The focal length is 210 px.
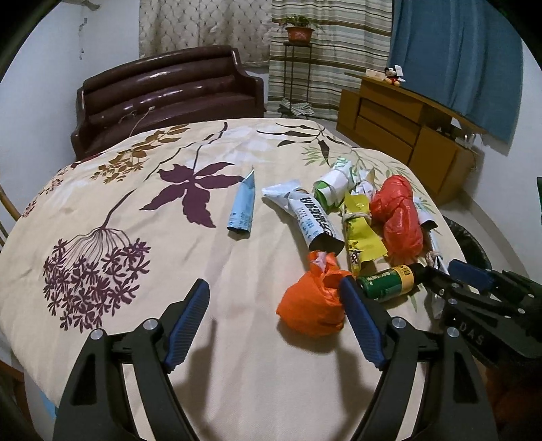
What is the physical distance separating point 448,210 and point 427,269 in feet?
5.24

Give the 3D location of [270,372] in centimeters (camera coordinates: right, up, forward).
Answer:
(-0.2, -8.8, 10.5)

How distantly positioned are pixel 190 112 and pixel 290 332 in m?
1.88

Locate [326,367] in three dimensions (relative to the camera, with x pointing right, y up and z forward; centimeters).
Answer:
(3.3, -8.8, 10.7)

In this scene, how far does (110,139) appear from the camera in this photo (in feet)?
3.90

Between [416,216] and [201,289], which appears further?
[416,216]

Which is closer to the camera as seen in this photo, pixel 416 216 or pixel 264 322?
pixel 264 322

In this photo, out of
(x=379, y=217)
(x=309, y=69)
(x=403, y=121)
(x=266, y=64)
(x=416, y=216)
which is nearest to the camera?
(x=416, y=216)

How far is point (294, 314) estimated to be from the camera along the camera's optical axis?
112 mm

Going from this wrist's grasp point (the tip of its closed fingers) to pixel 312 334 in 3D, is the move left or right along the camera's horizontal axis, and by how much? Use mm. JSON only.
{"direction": "right", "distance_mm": 24}

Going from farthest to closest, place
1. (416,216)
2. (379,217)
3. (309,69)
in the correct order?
(309,69), (379,217), (416,216)

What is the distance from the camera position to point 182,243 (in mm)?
172

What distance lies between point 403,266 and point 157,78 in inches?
97.20

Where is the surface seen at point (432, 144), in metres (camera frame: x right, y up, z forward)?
(1.058, 0.562, 1.009)

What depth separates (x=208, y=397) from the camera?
9.0cm

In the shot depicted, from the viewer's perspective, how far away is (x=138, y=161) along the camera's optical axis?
11.14 inches

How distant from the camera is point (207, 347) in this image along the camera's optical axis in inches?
4.50

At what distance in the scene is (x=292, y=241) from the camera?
18.0 centimetres

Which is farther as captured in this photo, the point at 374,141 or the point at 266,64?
the point at 266,64

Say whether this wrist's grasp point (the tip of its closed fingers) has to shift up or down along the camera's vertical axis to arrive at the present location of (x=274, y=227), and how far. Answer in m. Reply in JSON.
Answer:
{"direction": "up", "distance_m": 0.035}

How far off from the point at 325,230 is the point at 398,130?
162.6 centimetres

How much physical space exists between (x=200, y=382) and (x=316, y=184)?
0.642ft

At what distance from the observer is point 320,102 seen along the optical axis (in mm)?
2086

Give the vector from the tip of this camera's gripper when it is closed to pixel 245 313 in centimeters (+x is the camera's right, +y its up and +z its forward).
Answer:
(-1.9, -2.4, 0.3)

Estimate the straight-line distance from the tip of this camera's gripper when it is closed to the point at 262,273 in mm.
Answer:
27

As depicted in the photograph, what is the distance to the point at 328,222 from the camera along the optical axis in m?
0.16

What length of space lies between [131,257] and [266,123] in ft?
1.32
